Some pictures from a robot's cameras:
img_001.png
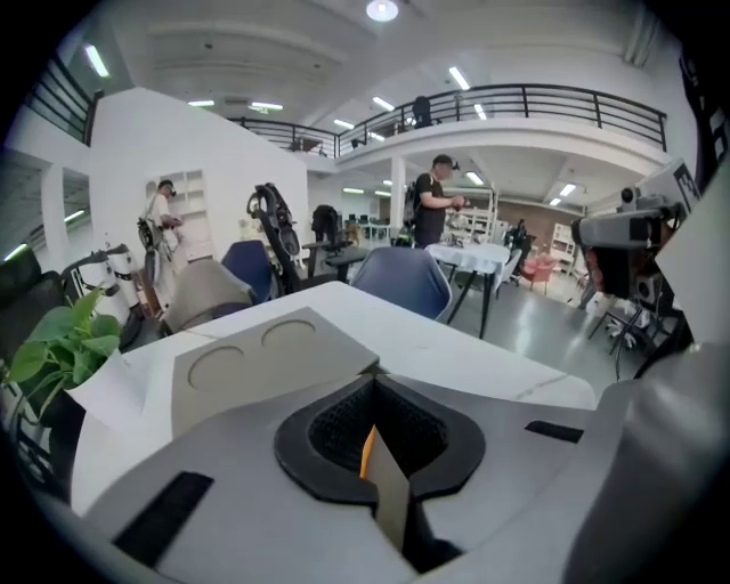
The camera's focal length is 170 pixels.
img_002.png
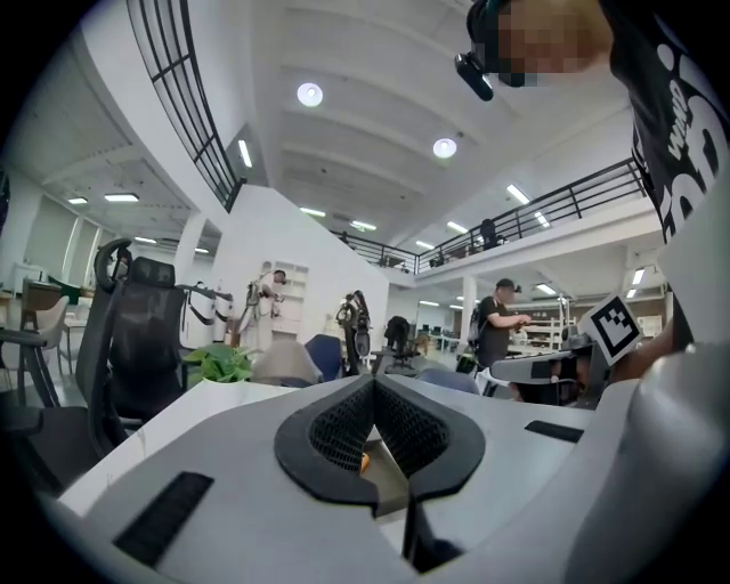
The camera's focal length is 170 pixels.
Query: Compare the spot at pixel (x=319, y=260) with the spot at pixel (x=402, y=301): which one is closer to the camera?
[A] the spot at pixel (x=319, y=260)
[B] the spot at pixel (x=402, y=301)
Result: A
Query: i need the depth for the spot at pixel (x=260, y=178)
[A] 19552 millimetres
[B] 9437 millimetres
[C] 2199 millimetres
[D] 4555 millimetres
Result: D
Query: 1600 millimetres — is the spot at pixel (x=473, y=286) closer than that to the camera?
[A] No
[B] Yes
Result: A
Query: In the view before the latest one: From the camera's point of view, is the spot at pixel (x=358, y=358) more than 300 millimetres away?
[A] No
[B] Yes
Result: A
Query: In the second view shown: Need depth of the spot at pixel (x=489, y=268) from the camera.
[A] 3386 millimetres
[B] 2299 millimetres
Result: A
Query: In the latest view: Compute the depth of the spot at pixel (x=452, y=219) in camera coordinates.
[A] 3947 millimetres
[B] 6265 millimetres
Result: B
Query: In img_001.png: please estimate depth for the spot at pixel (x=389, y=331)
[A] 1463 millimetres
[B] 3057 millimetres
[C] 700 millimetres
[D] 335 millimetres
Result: D
